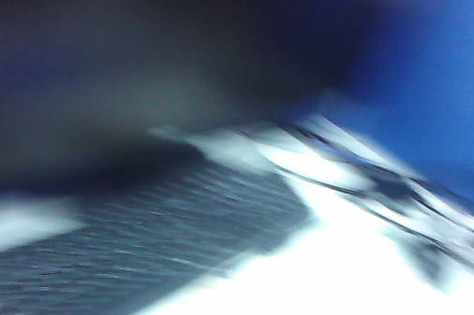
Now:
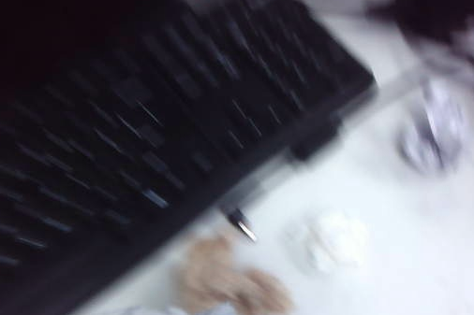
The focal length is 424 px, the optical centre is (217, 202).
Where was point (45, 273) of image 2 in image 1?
[148, 299]
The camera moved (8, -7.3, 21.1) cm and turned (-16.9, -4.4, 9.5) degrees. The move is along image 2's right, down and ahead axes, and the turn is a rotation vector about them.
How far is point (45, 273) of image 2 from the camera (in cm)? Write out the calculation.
Match in image 1: (148, 299)
Lens distortion: small
Without the rotation = (148, 299) rotated by (16.9, 4.4, -9.5) degrees = (189, 179)
Disparity in x = 189 - 45 = 144 px
Pixels from centre = 189 - 217 = -28 px
Depth = (focal length · move right - pixels from centre · move ahead) / disparity = (424 · 8 - (-28) · 21.1) / 144 = (3392 - (-590.8)) / 144 = 3982.8 / 144 = 27.7 cm
